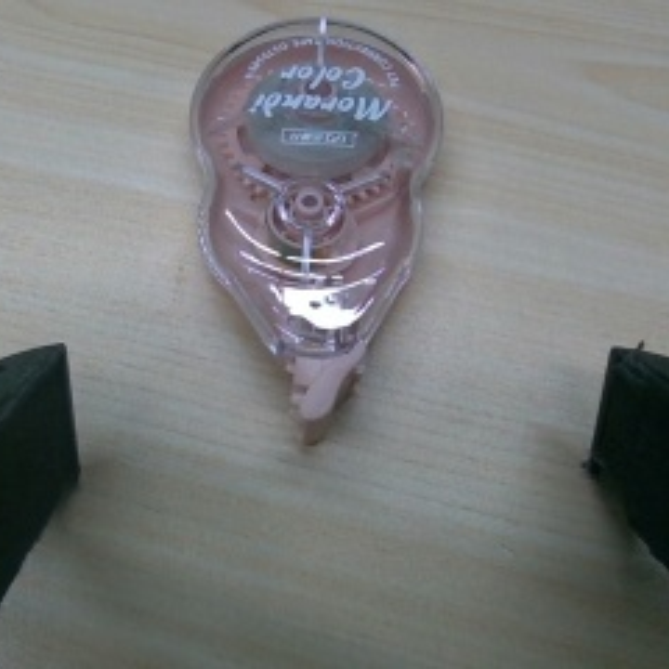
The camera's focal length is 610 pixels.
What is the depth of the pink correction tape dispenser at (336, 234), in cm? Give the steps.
Real span ≈ 4.0 cm
Edges: (203, 208), (416, 250)
Span in the image = √((416 - 203)² + (250 - 208)²) = 217 px
Depth = focal length × real span / span in the image = 610 × 4.0 / 217 = 11.2 cm
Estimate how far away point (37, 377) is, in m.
0.075
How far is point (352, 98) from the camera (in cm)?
11.9
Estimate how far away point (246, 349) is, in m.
0.112
